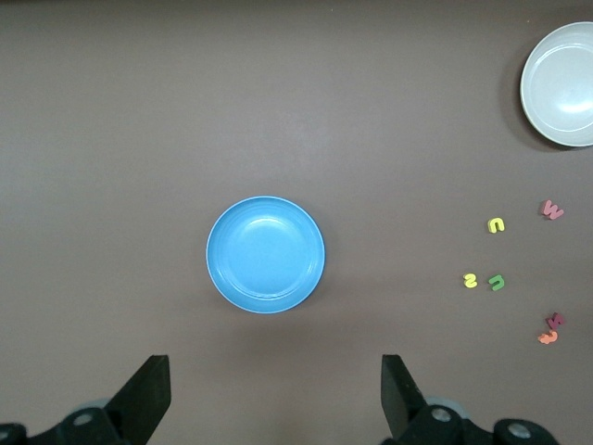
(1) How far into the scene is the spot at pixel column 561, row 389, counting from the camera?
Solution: 64.1 cm
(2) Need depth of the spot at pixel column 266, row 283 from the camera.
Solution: 61.9 cm
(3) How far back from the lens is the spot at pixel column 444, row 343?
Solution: 63.5 cm
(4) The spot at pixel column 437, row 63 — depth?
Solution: 59.8 cm
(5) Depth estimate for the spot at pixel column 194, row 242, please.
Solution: 62.0 cm
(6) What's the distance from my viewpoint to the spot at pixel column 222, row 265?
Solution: 61.2 cm
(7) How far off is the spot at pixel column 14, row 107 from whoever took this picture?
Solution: 60.3 cm
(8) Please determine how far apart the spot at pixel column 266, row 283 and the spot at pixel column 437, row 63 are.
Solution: 47.0 cm
